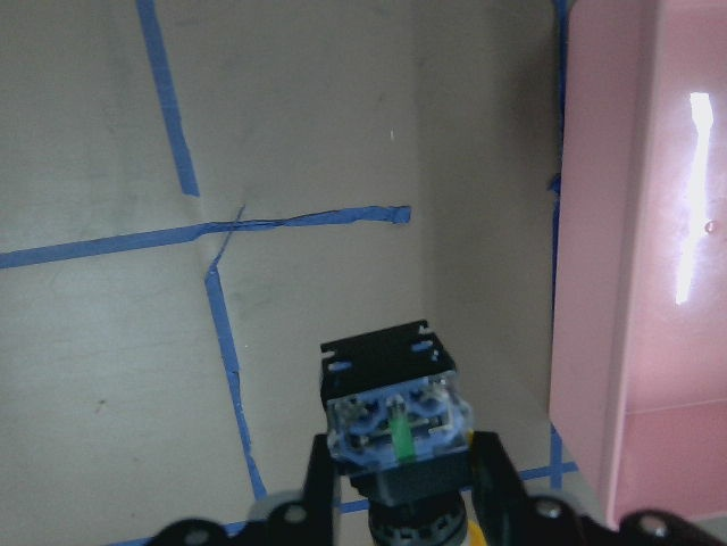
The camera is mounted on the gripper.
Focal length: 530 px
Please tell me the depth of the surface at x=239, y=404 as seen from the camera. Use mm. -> 376
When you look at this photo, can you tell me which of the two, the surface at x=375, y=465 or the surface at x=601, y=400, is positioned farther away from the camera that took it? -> surface at x=601, y=400
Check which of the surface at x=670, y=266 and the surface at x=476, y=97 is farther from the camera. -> surface at x=670, y=266
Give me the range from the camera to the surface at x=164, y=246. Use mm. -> 333
